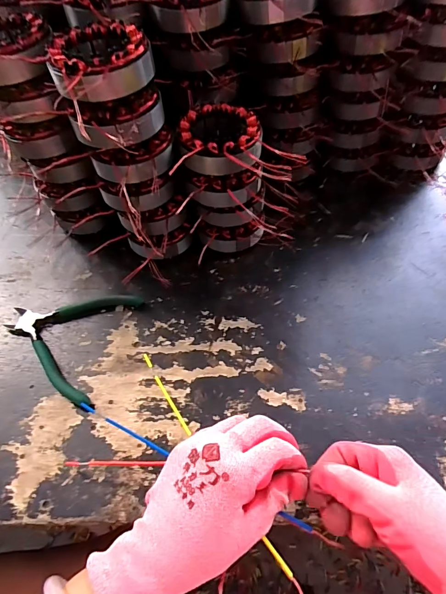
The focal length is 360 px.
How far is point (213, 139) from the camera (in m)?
0.364
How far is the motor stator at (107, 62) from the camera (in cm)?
31.6
